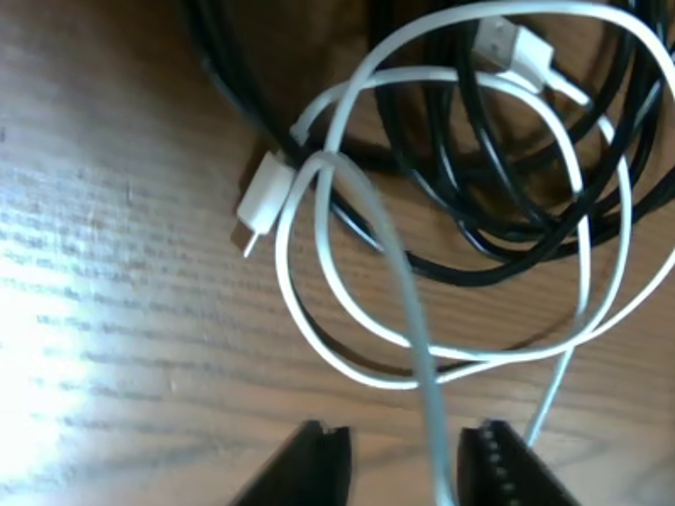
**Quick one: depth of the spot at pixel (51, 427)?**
around 14.6 centimetres

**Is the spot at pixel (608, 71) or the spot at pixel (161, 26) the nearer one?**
the spot at pixel (161, 26)

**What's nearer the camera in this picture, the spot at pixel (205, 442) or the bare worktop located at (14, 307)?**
the bare worktop located at (14, 307)

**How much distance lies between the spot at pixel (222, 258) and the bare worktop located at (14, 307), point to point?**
around 4.5 centimetres

